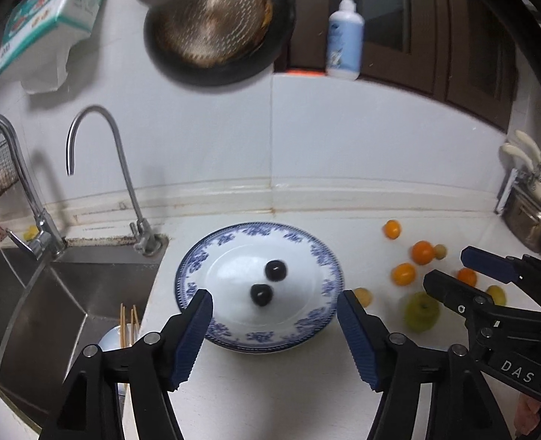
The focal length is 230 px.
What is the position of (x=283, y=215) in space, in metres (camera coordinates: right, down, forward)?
(0.024, -0.009, 0.426)

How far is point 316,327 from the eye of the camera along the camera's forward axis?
0.743 ft

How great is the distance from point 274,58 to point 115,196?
0.394m

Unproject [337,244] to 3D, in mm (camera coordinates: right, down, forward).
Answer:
(109, 39, 359)

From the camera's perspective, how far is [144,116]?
322 mm

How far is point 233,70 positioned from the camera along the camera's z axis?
277mm

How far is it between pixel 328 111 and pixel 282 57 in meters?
0.137

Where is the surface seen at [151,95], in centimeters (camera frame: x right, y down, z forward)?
(-19.7, -20.9, 30.4)

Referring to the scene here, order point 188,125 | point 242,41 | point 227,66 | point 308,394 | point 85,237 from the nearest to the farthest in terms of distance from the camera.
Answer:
point 308,394
point 242,41
point 227,66
point 188,125
point 85,237

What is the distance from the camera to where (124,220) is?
416 millimetres

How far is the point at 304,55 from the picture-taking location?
0.341m

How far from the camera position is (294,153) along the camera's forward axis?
389mm

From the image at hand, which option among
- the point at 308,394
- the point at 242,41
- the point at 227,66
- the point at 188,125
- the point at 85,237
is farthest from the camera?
the point at 85,237

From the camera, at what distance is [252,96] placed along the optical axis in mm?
326

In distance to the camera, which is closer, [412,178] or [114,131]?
[114,131]

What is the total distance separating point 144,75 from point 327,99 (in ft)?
1.009

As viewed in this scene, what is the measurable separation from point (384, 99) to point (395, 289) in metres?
0.319

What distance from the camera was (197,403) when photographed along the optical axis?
0.529 ft

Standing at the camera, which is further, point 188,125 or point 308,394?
point 188,125

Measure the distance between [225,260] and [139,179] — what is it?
0.244m

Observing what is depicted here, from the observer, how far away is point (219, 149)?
1.232 ft

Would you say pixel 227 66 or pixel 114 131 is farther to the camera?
pixel 227 66

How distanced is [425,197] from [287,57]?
41.3 cm
